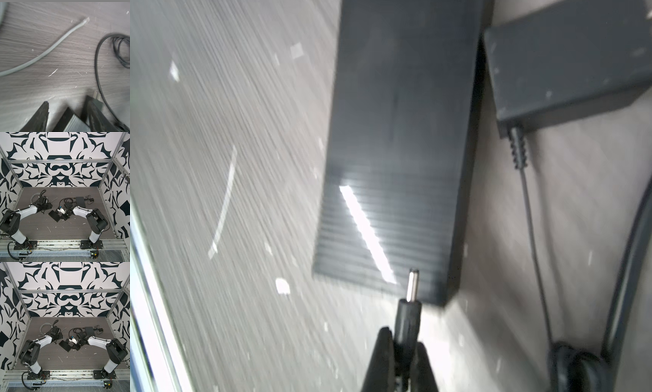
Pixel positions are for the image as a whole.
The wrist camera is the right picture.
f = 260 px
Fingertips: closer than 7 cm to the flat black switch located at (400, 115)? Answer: no
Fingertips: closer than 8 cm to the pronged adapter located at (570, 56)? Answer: no
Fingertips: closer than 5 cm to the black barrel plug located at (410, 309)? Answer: yes
